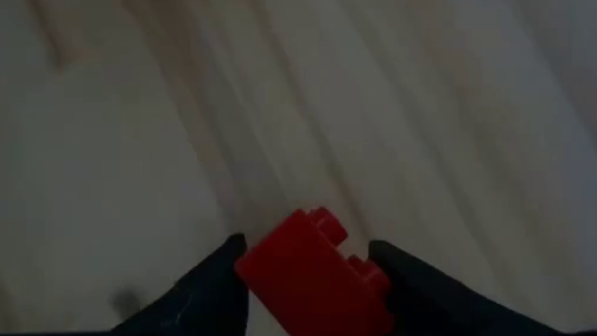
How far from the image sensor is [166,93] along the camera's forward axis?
165 millimetres

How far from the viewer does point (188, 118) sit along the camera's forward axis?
16.4cm

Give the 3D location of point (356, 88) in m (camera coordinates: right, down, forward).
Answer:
(0.023, -0.032, 0.160)

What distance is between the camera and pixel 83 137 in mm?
167

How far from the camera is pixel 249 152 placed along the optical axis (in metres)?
0.162

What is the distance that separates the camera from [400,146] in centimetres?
15.8

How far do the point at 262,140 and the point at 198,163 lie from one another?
0.029 meters

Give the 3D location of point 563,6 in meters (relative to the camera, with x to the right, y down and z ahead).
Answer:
(0.101, -0.062, 0.156)

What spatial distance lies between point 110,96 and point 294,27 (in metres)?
0.086

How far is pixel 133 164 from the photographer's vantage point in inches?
6.50

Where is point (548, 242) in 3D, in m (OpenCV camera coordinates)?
(0.096, 0.029, 0.152)

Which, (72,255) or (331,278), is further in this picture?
(72,255)

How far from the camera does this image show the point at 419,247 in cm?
15.5

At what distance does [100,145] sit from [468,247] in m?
0.161

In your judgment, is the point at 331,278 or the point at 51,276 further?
the point at 51,276

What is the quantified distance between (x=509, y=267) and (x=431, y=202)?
3.9cm

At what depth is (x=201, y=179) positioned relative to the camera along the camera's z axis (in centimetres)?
16.3

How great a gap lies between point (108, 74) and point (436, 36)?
0.458ft

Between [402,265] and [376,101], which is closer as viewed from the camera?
[402,265]

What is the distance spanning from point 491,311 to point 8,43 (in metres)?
0.214

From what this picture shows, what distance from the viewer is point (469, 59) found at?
0.158m
